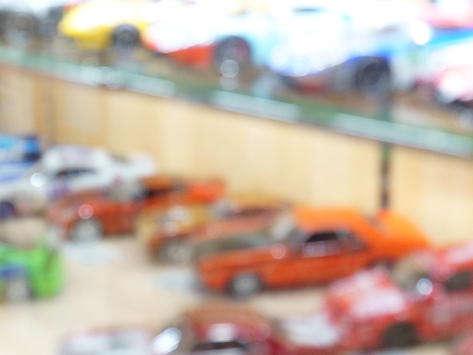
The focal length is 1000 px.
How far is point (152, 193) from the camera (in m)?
1.34
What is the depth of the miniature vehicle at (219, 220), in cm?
129.8
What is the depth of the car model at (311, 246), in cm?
120.5
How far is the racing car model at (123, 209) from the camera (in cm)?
137.3
